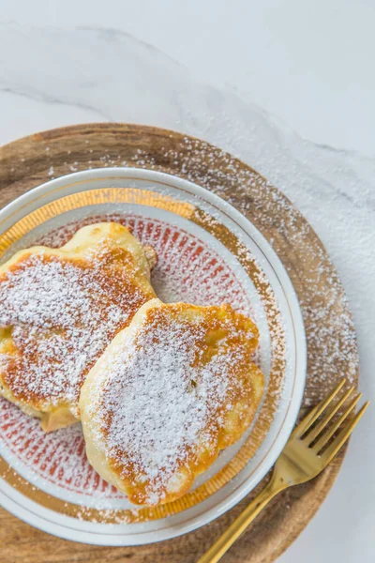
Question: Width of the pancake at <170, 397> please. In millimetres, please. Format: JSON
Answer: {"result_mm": 79}

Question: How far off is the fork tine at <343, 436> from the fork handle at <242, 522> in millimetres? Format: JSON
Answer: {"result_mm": 73}

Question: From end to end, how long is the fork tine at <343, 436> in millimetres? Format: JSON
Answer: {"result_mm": 42}

